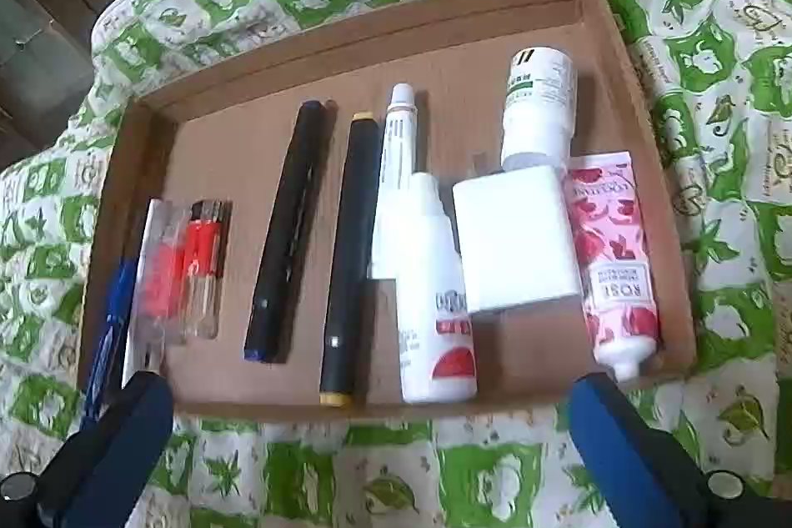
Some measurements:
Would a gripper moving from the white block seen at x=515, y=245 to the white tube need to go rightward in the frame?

no

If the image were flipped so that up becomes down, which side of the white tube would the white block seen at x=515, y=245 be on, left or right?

right

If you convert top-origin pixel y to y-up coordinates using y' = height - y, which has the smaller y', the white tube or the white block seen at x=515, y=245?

the white block

